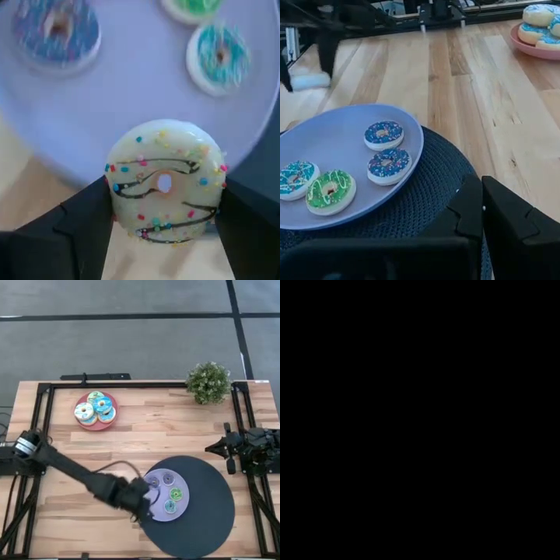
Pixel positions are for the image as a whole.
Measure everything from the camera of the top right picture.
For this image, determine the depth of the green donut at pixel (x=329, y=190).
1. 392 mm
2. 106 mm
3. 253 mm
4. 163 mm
3
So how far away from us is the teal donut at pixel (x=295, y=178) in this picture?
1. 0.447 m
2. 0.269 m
2
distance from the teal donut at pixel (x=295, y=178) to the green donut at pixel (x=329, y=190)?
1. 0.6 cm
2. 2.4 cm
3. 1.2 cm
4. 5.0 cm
4
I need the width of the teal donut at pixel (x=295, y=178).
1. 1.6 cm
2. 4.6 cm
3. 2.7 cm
2
